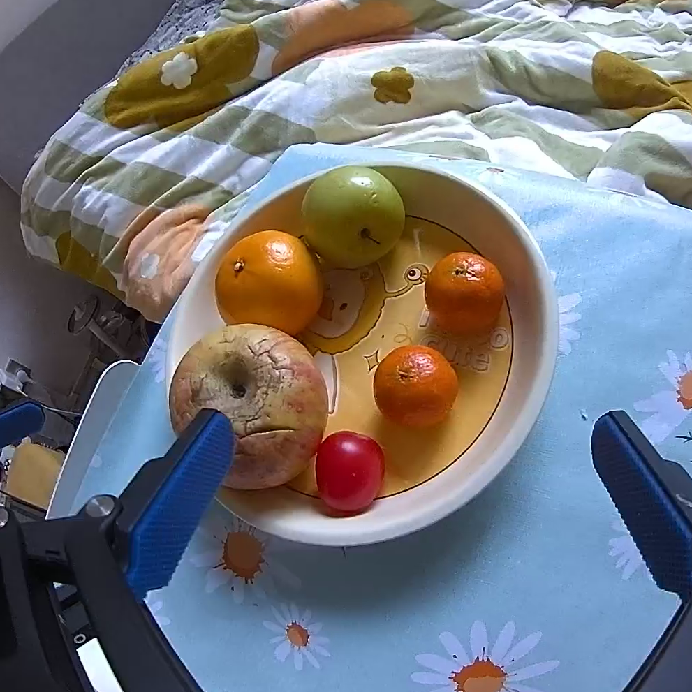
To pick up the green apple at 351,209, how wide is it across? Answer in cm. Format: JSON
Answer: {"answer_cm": 5.3}
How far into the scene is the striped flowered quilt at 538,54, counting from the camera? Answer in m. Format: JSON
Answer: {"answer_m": 0.551}
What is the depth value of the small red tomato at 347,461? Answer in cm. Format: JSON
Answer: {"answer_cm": 16.4}
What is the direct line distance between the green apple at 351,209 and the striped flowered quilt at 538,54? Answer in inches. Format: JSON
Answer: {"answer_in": 20.4}
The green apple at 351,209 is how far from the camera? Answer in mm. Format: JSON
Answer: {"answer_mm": 207}
